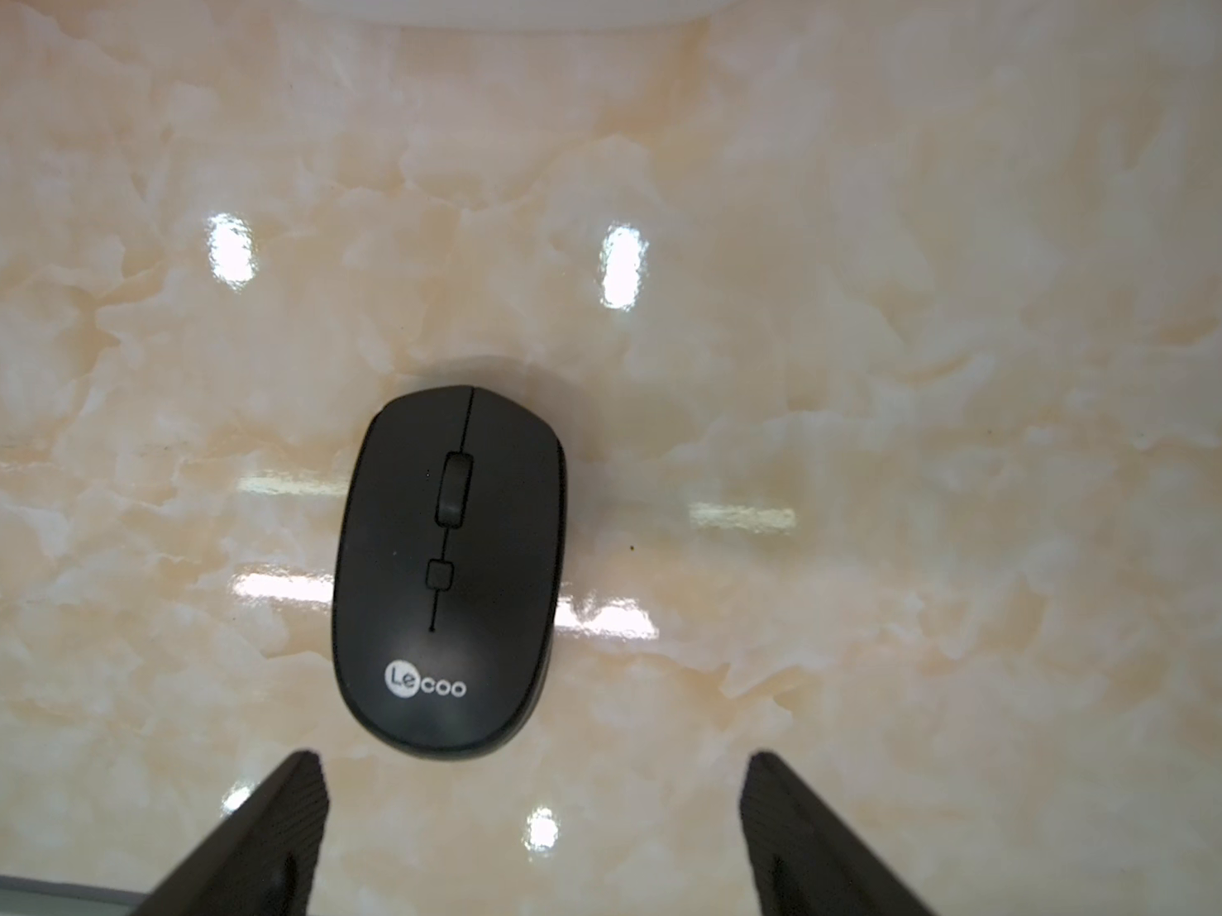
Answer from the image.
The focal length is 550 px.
Camera-to-black mouse range?

13.4 cm.

Camera-to-white round logo seen at (405,679) range?

13.7 cm.

is the black mouse thinner than 4 cm across

Nope.

